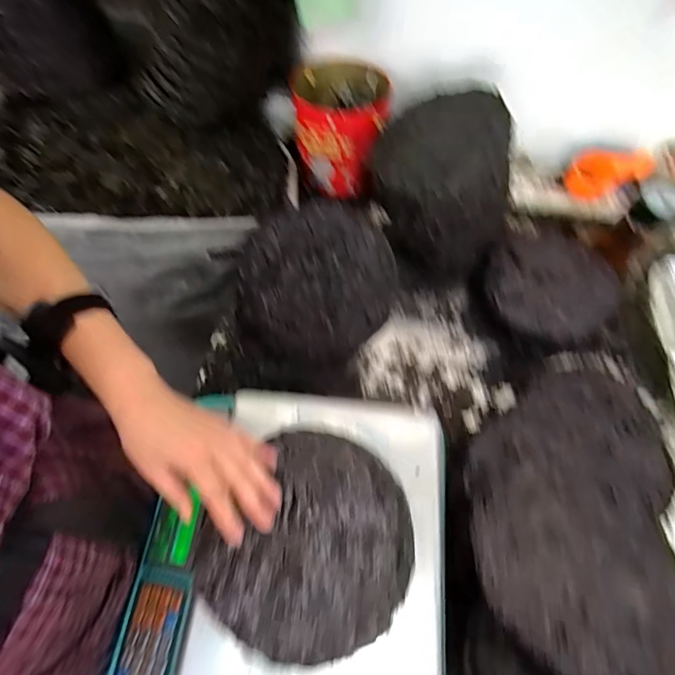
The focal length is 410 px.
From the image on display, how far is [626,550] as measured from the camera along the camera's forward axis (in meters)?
0.41

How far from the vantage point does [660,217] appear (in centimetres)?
61.5

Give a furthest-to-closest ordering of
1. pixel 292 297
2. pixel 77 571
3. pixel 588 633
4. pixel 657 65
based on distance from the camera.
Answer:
pixel 657 65
pixel 292 297
pixel 588 633
pixel 77 571

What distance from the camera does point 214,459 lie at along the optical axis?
357 mm

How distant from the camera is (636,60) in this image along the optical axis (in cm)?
78.4

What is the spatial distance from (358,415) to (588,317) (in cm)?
41.4

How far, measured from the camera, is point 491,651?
15.17 inches

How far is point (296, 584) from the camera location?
1.228ft

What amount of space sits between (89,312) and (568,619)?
0.51m

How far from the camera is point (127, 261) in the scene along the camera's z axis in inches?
23.64

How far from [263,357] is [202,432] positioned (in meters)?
0.27

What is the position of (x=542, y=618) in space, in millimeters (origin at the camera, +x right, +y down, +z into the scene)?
(188, 257, 377)

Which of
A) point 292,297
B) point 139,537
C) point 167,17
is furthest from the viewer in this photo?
point 167,17

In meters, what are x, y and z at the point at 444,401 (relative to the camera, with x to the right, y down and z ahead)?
(0.170, 0.101, 0.653)

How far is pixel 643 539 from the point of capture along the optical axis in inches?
16.66

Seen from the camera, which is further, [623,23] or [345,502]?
[623,23]

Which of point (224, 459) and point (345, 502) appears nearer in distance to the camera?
point (224, 459)

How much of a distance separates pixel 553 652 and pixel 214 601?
30.4 centimetres

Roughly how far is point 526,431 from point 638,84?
814 millimetres

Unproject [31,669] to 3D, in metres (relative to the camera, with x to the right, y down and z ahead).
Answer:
(-0.222, 0.241, 0.298)

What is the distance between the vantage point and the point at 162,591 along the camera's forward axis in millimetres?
420

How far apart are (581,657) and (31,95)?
1.05 meters

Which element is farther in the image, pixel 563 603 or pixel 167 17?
pixel 167 17
